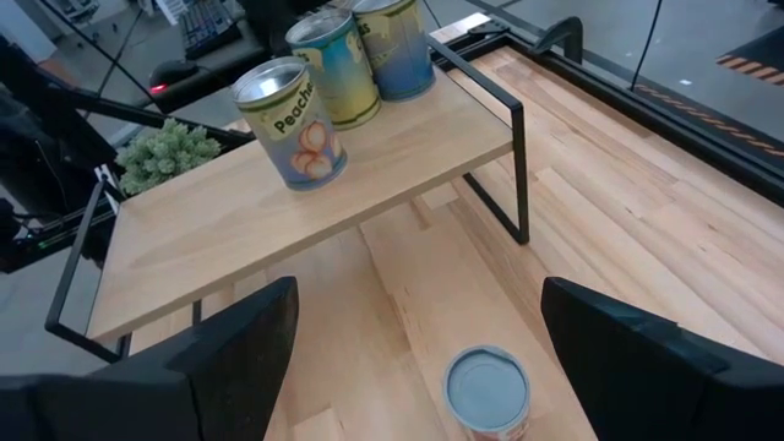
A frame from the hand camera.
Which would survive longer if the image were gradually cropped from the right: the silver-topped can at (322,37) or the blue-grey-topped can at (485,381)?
the silver-topped can
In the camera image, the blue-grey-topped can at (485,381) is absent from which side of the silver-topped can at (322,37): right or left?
left
